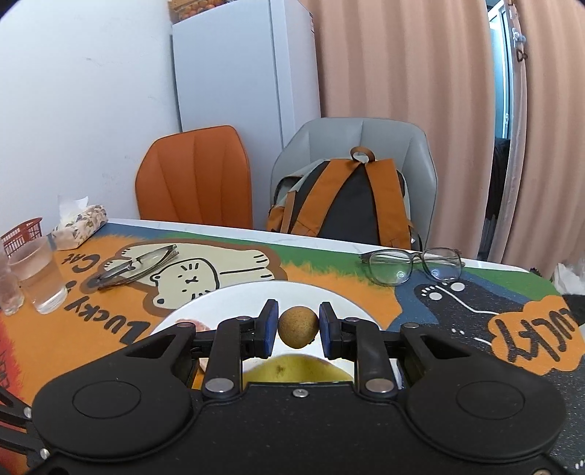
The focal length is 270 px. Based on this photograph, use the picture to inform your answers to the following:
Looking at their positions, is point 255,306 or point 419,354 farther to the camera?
point 255,306

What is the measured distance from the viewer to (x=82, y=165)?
2.229ft

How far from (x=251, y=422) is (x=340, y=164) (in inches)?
27.16

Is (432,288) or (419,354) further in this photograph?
(432,288)

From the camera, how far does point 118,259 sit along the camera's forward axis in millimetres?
405

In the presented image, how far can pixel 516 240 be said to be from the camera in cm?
119.7

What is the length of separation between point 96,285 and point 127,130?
30.73 inches

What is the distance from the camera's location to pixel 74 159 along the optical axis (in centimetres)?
64.3

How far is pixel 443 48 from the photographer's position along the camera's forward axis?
93.2cm

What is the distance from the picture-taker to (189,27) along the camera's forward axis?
2.698ft

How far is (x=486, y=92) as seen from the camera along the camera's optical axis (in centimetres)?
93.0

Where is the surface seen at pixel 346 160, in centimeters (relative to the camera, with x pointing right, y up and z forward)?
(12.0, 21.0, 68.7)

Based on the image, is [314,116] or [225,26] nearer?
[225,26]

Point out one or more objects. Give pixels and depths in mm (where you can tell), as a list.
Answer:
- orange backpack [347,201]: 623 mm
- small brown round fruit [297,326]
- tissue pack [79,223]: 469 mm
- plate [234,300]: 256 mm
- red basket [18,234]

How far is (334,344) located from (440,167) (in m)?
1.372

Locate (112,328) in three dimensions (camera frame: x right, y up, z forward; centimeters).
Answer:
(-22.8, -10.6, 26.1)

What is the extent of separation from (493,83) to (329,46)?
83.8cm

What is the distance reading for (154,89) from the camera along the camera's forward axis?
2.975ft
